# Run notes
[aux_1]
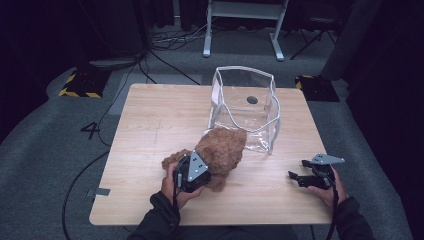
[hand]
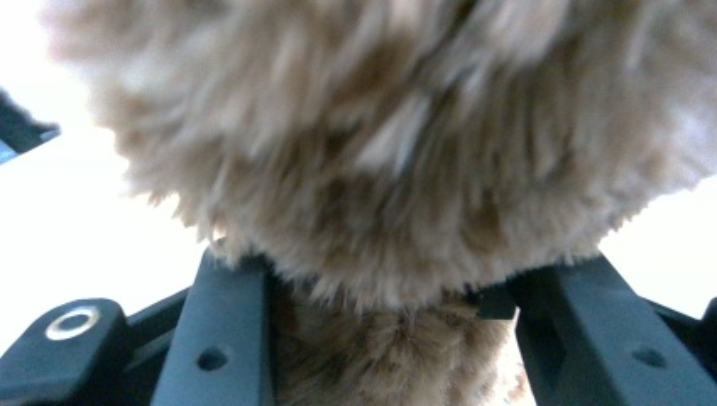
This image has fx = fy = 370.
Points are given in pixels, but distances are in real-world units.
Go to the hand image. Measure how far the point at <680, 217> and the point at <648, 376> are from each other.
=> 24.0 centimeters
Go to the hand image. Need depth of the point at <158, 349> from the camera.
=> 6.5 centimeters
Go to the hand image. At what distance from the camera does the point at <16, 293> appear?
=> 26.0 centimeters
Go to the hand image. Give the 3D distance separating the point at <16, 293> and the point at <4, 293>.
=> 1.0 centimeters
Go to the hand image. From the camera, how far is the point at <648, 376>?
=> 4.9 centimeters
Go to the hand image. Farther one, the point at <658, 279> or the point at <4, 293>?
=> The point at <4, 293>
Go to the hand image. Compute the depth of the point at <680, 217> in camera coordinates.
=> 22.6 centimeters
